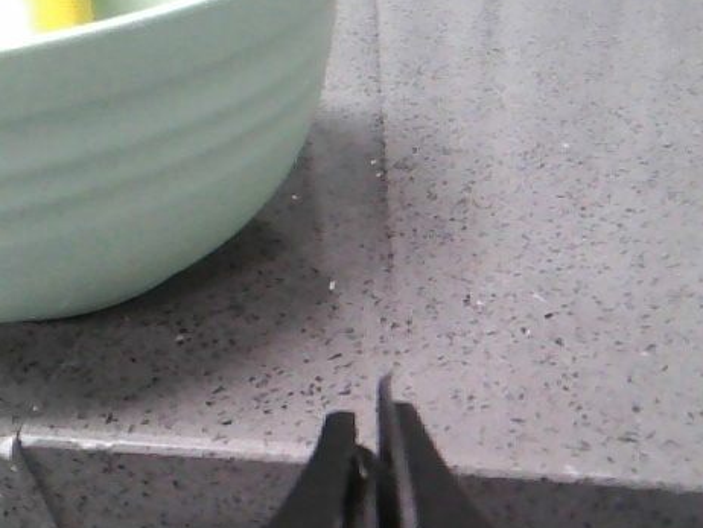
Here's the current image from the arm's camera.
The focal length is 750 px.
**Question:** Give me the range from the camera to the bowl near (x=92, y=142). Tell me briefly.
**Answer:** 152mm from the camera.

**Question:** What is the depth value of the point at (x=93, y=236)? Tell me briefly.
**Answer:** Somewhere near 171mm.

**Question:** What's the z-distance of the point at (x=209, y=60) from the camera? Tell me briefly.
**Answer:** Its depth is about 158mm.

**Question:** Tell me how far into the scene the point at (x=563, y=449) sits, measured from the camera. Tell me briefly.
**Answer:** Close to 177mm.

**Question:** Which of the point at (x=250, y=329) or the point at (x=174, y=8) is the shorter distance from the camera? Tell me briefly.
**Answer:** The point at (x=174, y=8) is closer to the camera.

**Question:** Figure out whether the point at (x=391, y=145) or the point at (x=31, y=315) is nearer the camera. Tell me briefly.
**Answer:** The point at (x=31, y=315).

